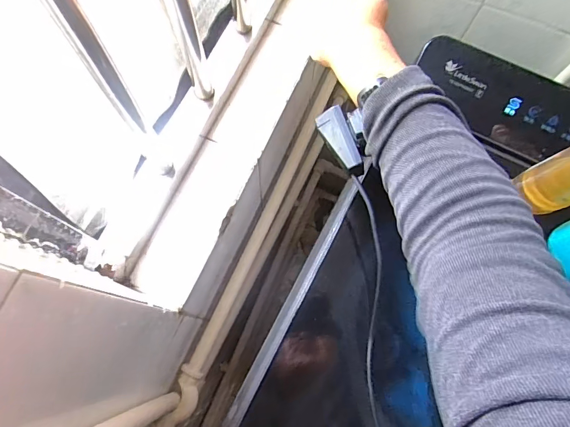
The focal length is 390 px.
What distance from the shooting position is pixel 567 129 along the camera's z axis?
1.470 feet

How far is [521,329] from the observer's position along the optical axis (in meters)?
0.202

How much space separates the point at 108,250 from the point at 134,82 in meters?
0.187

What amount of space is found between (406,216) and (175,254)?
254 millimetres

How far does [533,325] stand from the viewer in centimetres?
20.2

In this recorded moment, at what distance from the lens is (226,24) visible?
49.7cm

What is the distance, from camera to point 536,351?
188 mm

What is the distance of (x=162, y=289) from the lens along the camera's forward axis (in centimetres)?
42.3

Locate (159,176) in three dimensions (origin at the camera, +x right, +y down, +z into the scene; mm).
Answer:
(-141, -42, 434)

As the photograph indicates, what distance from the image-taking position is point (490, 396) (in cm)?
18.3

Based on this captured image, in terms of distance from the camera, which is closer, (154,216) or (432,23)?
(154,216)

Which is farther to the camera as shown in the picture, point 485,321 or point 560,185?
point 560,185

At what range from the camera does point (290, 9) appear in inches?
21.67

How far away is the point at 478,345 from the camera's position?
207 millimetres

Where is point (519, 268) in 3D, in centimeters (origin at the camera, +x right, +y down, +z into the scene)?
(14.1, 3.3, 23.3)

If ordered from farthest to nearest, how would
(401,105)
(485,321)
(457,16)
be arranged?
1. (457,16)
2. (401,105)
3. (485,321)

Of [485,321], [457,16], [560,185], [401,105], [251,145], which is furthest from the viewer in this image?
[457,16]

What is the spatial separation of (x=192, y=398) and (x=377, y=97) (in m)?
0.441

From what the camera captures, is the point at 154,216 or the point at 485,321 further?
the point at 154,216

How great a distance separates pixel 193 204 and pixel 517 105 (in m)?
0.397

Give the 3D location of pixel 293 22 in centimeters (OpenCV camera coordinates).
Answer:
(1.2, -26.9, 54.5)

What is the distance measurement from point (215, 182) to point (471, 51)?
33.9cm
